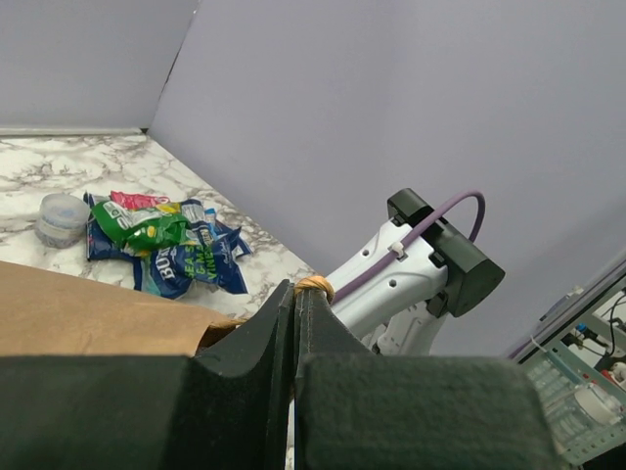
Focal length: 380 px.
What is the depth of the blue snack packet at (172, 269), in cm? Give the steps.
Real size ≈ 14.8 cm
Edges: (138, 274), (235, 262)
Size in pixels = √((235 - 138)² + (274 - 262)²) = 98 px
Distance from the camera = focal length × real size / size in pixels = 380 × 14.8 / 98 = 57.4 cm
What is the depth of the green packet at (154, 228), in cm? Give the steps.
Real size ≈ 12.8 cm
Edges: (101, 227), (188, 230)
Size in pixels = √((188 - 101)² + (230 - 227)²) = 87 px
Distance from the camera = focal length × real size / size in pixels = 380 × 12.8 / 87 = 55.9 cm
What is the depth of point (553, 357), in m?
0.805
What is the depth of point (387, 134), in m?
0.796
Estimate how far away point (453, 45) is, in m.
0.713
